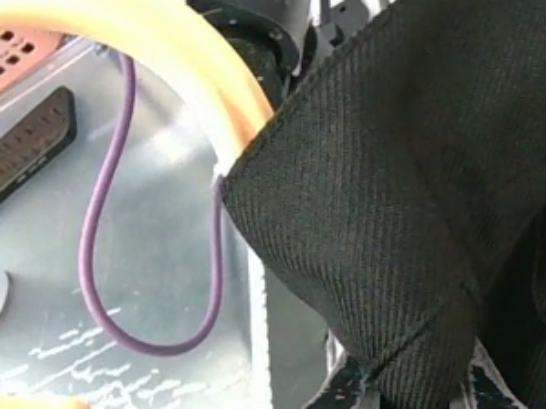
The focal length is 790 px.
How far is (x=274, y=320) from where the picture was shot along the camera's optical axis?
49.9cm

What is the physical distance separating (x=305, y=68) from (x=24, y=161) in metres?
0.40

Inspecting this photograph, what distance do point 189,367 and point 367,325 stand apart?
0.43 m

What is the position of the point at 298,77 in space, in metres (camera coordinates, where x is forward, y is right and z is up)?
(0.474, 0.017, 0.074)

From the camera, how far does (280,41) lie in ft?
1.47

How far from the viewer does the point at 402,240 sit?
112 mm

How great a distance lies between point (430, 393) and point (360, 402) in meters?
0.01

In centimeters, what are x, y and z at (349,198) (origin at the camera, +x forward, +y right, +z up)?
(11.3, 1.1, 0.1)

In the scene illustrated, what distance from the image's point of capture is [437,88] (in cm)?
13.9

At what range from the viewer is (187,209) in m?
0.61

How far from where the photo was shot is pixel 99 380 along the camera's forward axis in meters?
0.58

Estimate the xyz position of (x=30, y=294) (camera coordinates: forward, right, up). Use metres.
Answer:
(0.696, -0.194, -0.076)

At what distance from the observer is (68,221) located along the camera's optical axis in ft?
2.33

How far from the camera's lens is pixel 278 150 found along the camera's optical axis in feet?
0.38

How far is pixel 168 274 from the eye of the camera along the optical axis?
1.938 feet
